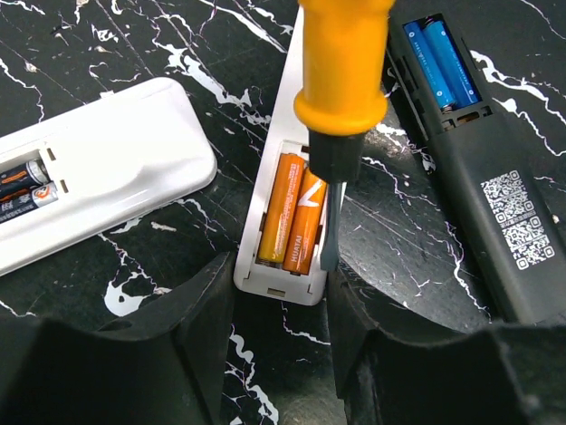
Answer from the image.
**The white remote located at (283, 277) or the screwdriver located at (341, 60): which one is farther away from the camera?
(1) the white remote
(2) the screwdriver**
1

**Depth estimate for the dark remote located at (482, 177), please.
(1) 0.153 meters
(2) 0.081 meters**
1

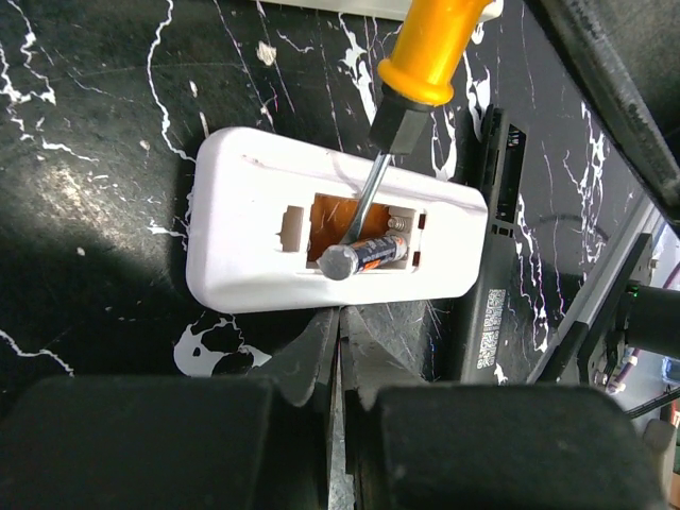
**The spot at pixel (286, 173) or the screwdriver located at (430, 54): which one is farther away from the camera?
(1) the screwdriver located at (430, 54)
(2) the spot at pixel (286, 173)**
2

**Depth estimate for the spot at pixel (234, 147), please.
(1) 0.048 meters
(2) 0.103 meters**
2

